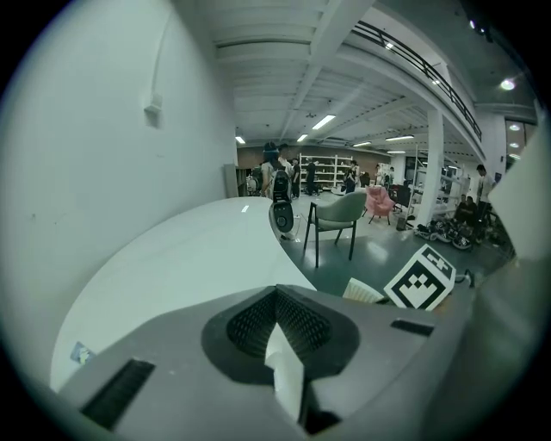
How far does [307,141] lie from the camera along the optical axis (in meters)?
4.602

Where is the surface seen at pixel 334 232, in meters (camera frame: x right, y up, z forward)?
(1.013, -0.185, 2.051)

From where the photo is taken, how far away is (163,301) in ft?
0.545

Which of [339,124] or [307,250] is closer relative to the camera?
[307,250]

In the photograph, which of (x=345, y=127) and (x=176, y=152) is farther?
(x=345, y=127)

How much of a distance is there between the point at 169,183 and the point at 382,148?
23.274ft

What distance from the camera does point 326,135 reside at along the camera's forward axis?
425.9 centimetres

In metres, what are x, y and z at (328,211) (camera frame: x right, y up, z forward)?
(0.465, 0.089, 1.056)

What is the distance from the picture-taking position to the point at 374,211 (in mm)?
2816

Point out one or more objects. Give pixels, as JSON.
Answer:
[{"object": "thin white slip", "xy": [284, 371]}]

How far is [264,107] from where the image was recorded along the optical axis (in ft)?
8.418

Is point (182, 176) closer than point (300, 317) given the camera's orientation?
No

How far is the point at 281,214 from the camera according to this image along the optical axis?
1909mm

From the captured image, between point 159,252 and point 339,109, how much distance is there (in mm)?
4267

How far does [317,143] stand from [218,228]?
5.513 metres

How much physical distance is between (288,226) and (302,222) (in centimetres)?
82.6

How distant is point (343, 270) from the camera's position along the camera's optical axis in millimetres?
1205

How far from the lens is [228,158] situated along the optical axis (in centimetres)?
166.0
